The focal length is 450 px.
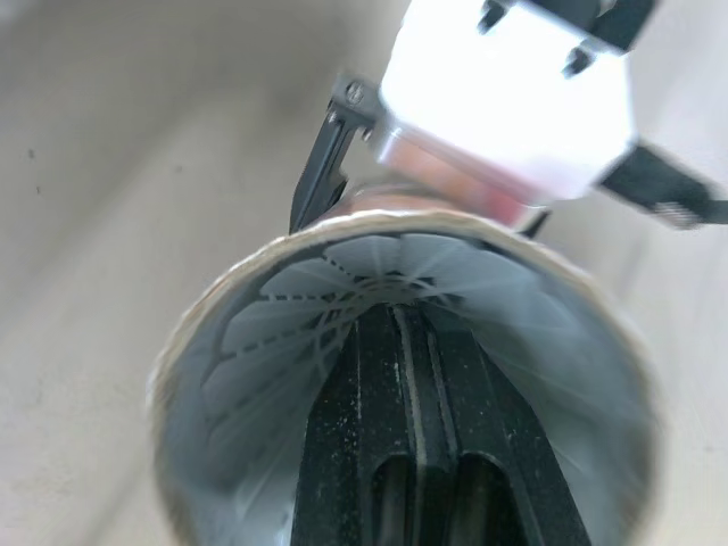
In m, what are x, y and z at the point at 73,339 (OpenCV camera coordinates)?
(-0.116, 0.026, 0.175)

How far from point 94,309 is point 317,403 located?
15.4 centimetres

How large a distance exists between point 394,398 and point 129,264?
161 millimetres

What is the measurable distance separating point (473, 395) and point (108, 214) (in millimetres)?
179

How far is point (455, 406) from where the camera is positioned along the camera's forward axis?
6.2 centimetres

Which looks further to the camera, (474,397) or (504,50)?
(504,50)

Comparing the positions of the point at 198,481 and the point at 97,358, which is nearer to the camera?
the point at 198,481

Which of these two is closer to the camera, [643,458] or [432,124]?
[643,458]

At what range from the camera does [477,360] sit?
0.068 m

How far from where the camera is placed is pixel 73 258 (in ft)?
0.591

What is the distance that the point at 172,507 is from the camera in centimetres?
6.8

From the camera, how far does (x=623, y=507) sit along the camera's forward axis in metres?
0.068

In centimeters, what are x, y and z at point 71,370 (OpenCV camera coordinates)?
(-11.6, 3.8, 17.4)

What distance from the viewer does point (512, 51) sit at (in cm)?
8.7

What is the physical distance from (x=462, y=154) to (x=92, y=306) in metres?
0.161

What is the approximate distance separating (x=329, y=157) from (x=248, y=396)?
7.8cm

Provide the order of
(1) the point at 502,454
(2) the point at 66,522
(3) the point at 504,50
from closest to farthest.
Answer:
(1) the point at 502,454
(3) the point at 504,50
(2) the point at 66,522

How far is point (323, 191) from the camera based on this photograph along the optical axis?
142 mm

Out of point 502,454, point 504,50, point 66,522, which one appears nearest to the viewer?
point 502,454

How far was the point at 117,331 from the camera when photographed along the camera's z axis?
0.589 feet

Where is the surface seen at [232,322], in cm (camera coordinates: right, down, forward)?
(-2.2, 0.8, 7.4)

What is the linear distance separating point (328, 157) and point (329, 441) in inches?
3.70

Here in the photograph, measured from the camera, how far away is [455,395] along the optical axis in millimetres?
63
